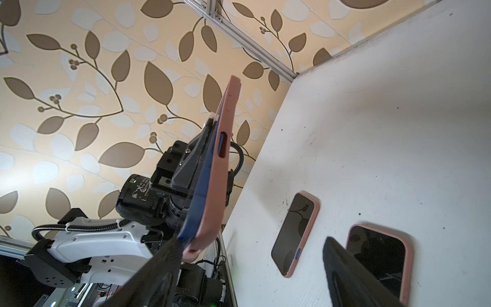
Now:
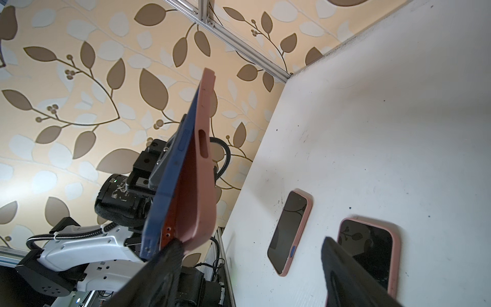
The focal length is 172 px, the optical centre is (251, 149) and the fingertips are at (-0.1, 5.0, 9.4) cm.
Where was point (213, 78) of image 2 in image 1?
[239, 85]
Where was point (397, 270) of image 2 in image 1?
[410, 280]
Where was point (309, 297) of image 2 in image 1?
[315, 300]
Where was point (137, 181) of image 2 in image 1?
[160, 180]
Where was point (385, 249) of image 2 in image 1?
[397, 258]
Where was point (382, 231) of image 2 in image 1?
[394, 239]
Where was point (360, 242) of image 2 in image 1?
[372, 250]
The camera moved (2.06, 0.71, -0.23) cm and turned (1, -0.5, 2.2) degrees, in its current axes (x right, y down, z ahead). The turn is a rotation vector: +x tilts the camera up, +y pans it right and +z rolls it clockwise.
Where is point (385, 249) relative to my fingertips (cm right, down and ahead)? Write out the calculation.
Same point in image 1: (397, 258)
Lens distortion: small
Corrected for the turn = (397, 258) rotated by (-1, 0.5, -2.2) degrees = (405, 257)
Disparity in x = 405 − 385 = 20 px
Pixels from centre = 405 − 251 = 154 px
Depth = (focal length × move right − pixels from centre × move ahead) ÷ disparity = (172 × 2.06 − 154 × (-0.23)) ÷ 20 = (354.32 − (-35.42)) ÷ 20 = 389.74 ÷ 20 = 19.5 cm
Right of the camera ≈ 15.2 cm
Down from the camera ≈ 10.7 cm
From the fingertips = (right, down, depth) − fingertips = (15.2, 10.7, 19.5) − (-0.1, 5.0, 9.4) = (15.3, 5.7, 10.1) cm
Would the fingertips close on that exact spot? no
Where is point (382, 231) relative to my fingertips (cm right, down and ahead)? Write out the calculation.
Same point in image 1: (394, 239)
Lens distortion: small
Corrected for the turn = (394, 239) rotated by (-1, 0.5, -2.2) degrees = (401, 238)
Disparity in x = 401 − 382 = 19 px
Pixels from centre = 401 − 251 = 150 px
Depth = (focal length × move right − pixels from centre × move ahead) ÷ disparity = (172 × 2.06 − 150 × (-0.23)) ÷ 19 = (354.32 − (-34.5)) ÷ 19 = 388.82 ÷ 19 = 20.5 cm
Right of the camera ≈ 15.6 cm
Down from the camera ≈ 9.1 cm
From the fingertips = (right, down, depth) − fingertips = (15.6, 9.1, 20.5) − (-0.1, 5.0, 9.4) = (15.7, 4.1, 11.1) cm
Would the fingertips close on that exact spot? no
